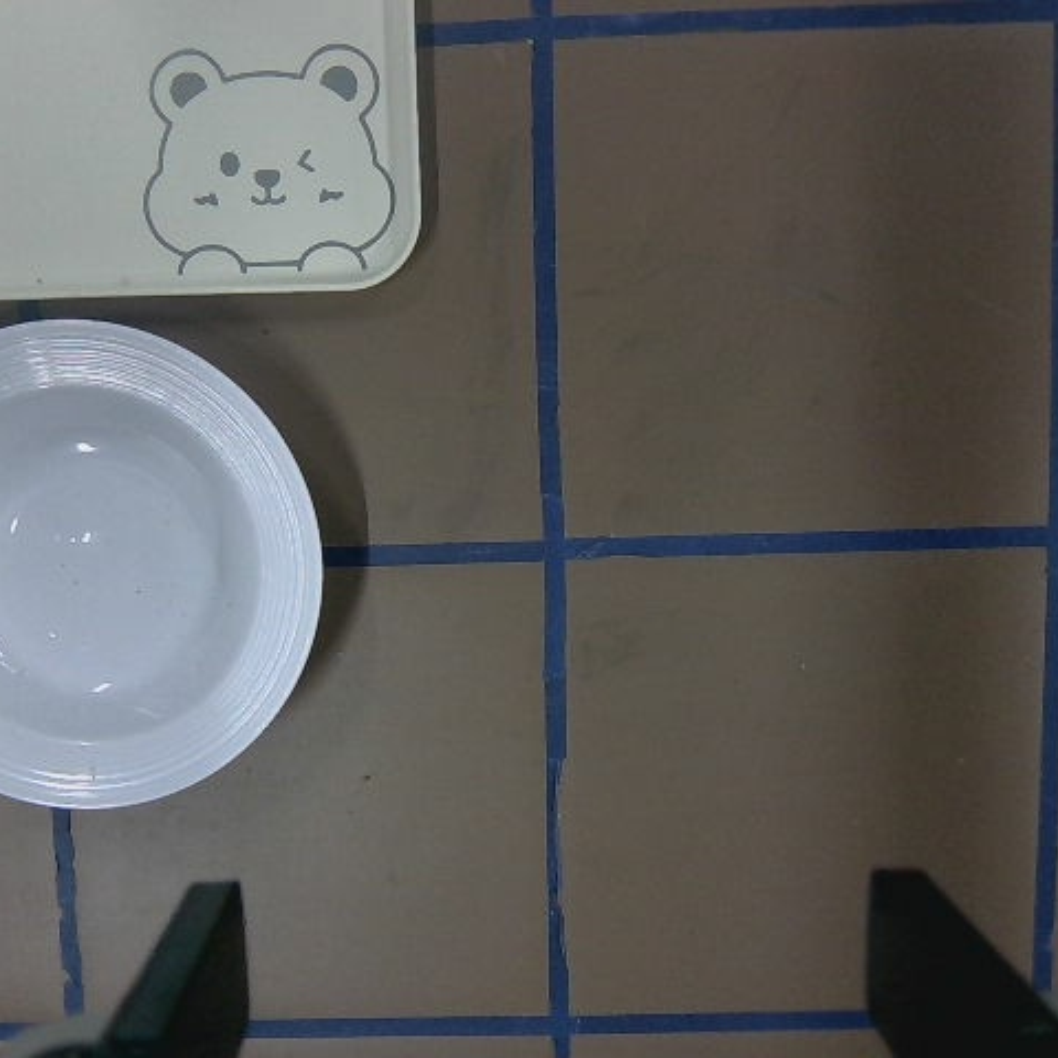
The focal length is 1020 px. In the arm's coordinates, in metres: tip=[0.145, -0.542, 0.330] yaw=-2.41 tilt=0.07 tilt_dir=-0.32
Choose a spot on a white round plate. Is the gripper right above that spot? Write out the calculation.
White round plate: pixel (73, 591)
Going straight down, the gripper lands at: (524, 624)
Error right in the picture ≈ -0.216 m
Error up in the picture ≈ 0.020 m
Picture right, in the arm's axes = (cos(yaw), sin(yaw)) = (cos(-2.41), sin(-2.41)) = (-0.744, -0.668)
Picture up, in the arm's axes = (-sin(yaw), cos(yaw)) = (0.668, -0.744)
Move = error right × picture right + error up × picture up = -0.216 × (-0.744, -0.668) + 0.020 × (0.668, -0.744) = (0.174, 0.129) m
Target = tip + move = (0.145, -0.542) + (0.174, 0.129) = (0.319, -0.413) m
Distance to move = √(0.174² + 0.129²) = 0.217 m
Lined up (within 0.02 m)? 0.217 ≥ 0.02, so no
